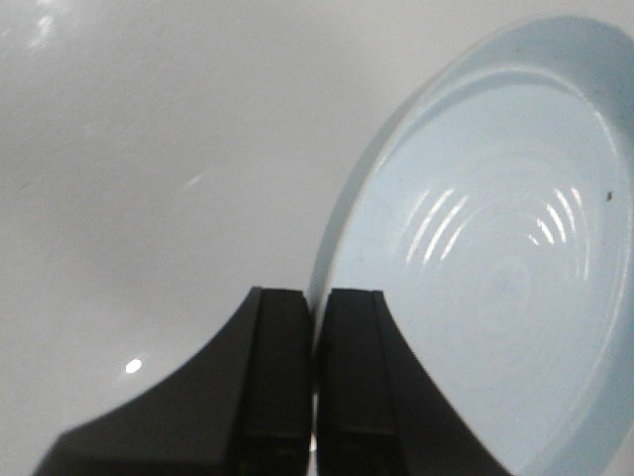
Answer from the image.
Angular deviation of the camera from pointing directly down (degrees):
25 degrees
